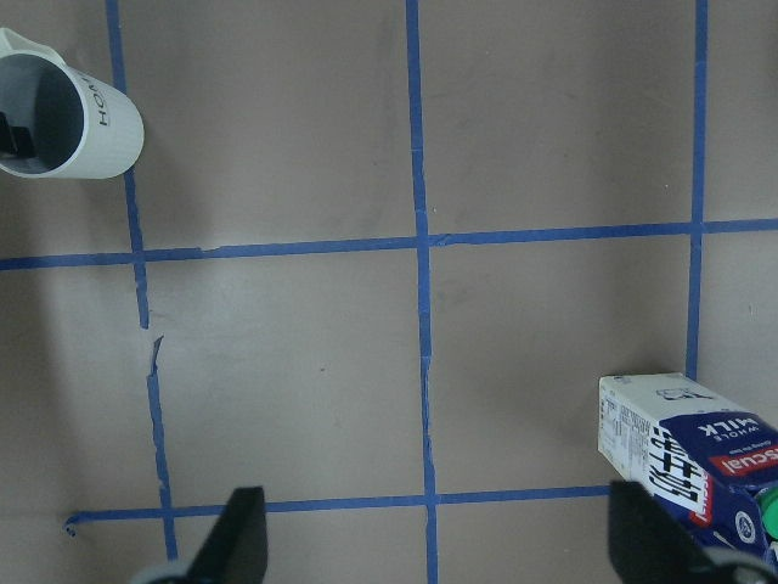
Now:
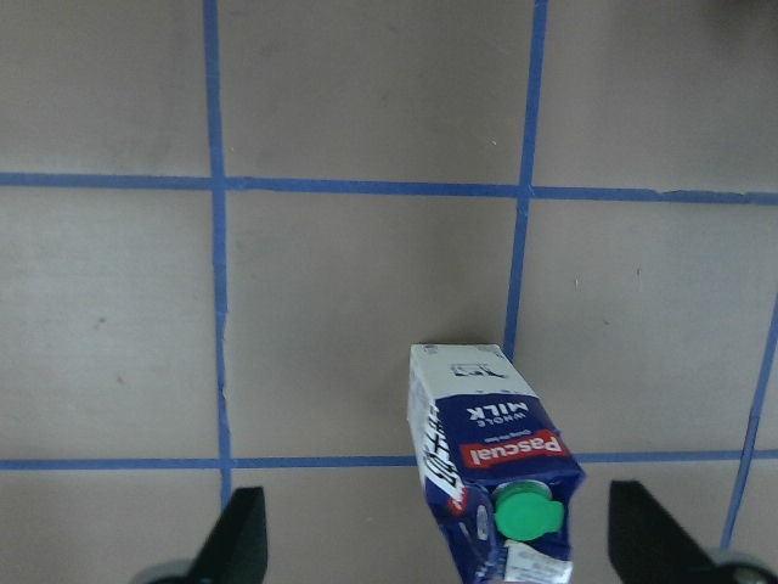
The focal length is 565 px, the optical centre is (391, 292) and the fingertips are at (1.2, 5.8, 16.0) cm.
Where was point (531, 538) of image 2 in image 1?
out of view
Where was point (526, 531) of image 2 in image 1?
out of view
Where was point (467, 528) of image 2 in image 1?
[723, 536]
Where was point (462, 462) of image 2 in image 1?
[719, 472]
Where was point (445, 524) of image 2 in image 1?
[697, 535]
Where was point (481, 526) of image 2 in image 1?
[744, 531]
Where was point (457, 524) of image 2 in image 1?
[711, 534]
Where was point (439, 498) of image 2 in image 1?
[679, 512]
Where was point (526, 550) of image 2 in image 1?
out of view
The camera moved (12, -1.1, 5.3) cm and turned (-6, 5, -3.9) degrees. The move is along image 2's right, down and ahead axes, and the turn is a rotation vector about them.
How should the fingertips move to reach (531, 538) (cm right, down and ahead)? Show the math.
In image 1: out of view, so can't triangulate
Estimated depth ≈ 30.2 cm
Right of the camera = (x − centre x) × depth / focal length = (531 − 391) × 30.2 / 565 = 7.5 cm
Down from the camera = (y − centre y) × depth / focal length = (538 − 292) × 30.2 / 565 = 13.1 cm
From the fingertips = (right, down, depth) − fingertips = (7.5, 13.1, 30.2) − (1.2, 5.8, 16.0) = (6.3, 7.3, 14.2) cm
Between the fingers? no
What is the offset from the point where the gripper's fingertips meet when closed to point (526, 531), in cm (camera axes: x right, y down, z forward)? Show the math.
In image 1: out of view, so can't triangulate
Estimated depth ≈ 30.1 cm
Right of the camera = (x − centre x) × depth / focal length = (526 − 391) × 30.1 / 565 = 7.2 cm
Down from the camera = (y − centre y) × depth / focal length = (531 − 292) × 30.1 / 565 = 12.7 cm
From the fingertips = (right, down, depth) − fingertips = (7.2, 12.7, 30.1) − (1.2, 5.8, 16.0) = (6.0, 6.9, 14.1) cm
Between the fingers? no
